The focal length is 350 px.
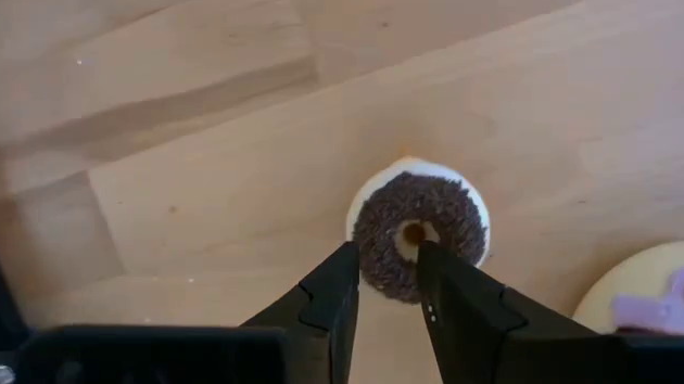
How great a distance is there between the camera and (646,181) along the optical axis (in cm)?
12.6

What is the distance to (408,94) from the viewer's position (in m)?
0.127

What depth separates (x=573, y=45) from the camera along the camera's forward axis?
4.74 inches

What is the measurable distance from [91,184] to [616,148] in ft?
0.662

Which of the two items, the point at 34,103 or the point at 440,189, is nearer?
the point at 440,189

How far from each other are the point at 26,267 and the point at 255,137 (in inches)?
4.63

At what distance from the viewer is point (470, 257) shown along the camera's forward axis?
0.111m

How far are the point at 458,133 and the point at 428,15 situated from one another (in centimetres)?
4.3

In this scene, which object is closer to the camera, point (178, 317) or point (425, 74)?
point (425, 74)

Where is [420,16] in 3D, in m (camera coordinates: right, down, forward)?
(0.028, -0.061, 0.123)

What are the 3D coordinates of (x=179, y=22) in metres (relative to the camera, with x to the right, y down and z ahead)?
(-0.060, -0.063, 0.129)

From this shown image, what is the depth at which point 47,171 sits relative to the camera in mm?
143

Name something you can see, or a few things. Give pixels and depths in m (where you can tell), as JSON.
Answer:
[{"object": "pink donut", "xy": [646, 306], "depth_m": 0.133}, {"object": "small chocolate-sprinkled donut", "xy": [418, 235]}]

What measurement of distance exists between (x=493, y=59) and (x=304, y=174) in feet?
0.261

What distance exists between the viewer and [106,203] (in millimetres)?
143

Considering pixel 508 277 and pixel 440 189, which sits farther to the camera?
pixel 508 277

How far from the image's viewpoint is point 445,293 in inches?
2.93

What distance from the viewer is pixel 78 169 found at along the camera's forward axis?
142 millimetres
